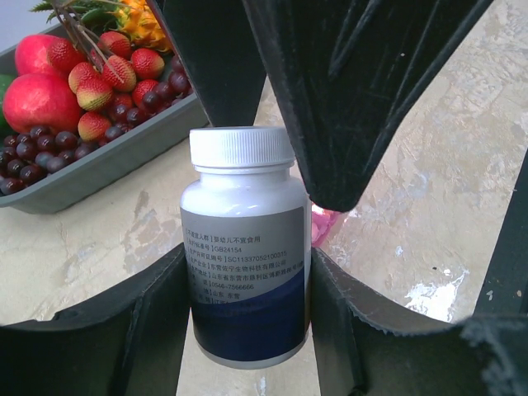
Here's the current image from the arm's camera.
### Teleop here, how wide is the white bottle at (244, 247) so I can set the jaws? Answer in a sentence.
The white bottle at (244, 247) has a width of 4.6 cm.

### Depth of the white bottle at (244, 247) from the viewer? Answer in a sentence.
Seen from the camera, the white bottle at (244, 247) lies at a depth of 10.4 cm.

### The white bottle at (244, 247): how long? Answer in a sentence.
Tip to tip, the white bottle at (244, 247) measures about 8.6 cm.

